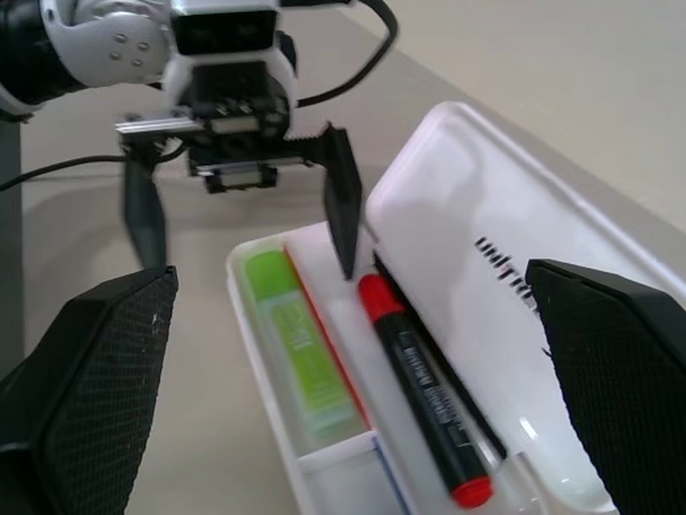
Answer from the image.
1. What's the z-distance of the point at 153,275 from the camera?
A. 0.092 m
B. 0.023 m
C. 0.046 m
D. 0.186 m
A. 0.092 m
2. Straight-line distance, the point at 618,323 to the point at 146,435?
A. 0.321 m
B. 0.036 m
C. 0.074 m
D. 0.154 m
C. 0.074 m
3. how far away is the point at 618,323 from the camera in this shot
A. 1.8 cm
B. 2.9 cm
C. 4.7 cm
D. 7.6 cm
D. 7.6 cm
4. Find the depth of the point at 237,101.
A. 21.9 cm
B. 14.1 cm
A. 21.9 cm
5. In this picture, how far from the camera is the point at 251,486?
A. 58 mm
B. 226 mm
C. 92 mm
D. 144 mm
B. 226 mm
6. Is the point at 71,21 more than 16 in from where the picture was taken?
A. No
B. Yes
A. No
